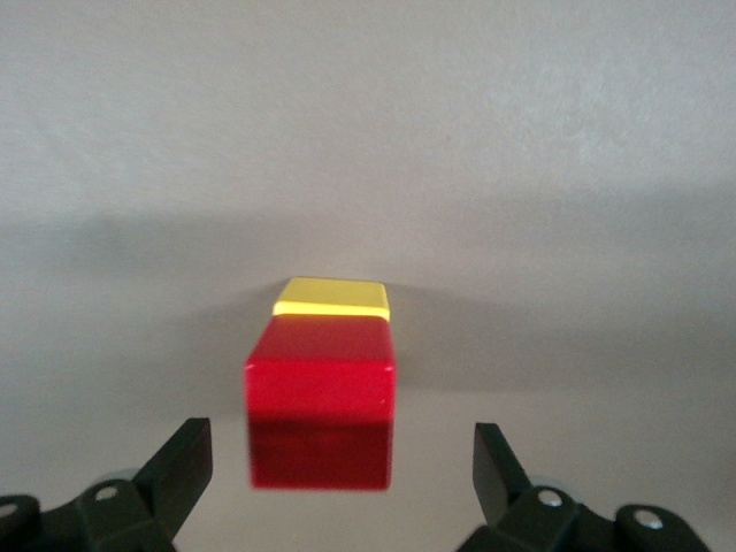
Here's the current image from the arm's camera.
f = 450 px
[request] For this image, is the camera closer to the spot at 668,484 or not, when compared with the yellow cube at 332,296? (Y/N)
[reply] N.
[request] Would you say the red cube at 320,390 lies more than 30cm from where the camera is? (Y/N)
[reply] N.
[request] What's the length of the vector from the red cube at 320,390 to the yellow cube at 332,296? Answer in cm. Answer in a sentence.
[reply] The direct distance between the red cube at 320,390 and the yellow cube at 332,296 works out to 7cm.
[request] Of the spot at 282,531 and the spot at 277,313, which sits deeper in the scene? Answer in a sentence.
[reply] Of the two, the spot at 282,531 and the spot at 277,313, the farther is the spot at 282,531.
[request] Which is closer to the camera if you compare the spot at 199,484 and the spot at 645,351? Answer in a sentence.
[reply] Comparing the spot at 199,484 with the spot at 645,351, the nearer to the camera is the spot at 199,484.
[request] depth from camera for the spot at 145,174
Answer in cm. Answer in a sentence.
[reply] The distance between the lens and the spot at 145,174 is 23cm.
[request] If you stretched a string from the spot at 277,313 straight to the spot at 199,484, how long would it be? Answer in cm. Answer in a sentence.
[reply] A string stretched from the spot at 277,313 to the spot at 199,484 would measure 8cm.
